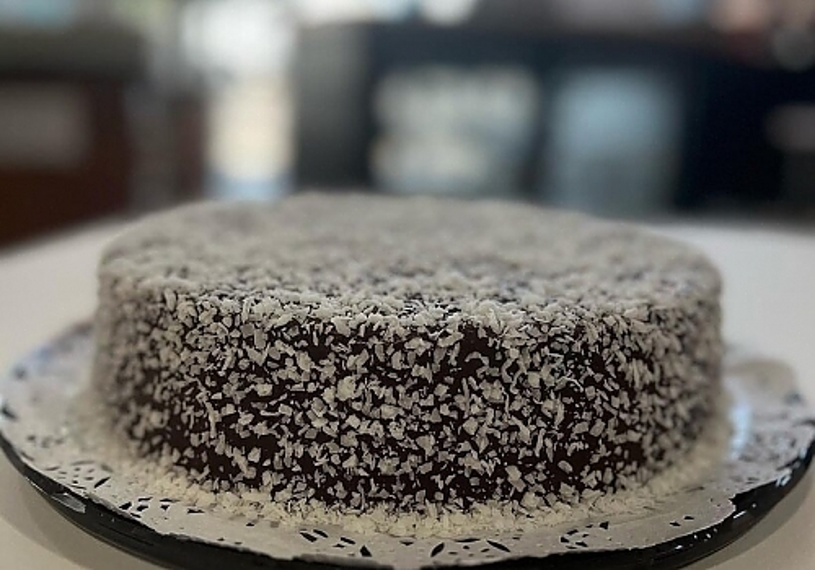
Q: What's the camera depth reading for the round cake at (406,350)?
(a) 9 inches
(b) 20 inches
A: (b)
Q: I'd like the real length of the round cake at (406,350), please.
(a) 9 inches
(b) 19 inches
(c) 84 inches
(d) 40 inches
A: (a)
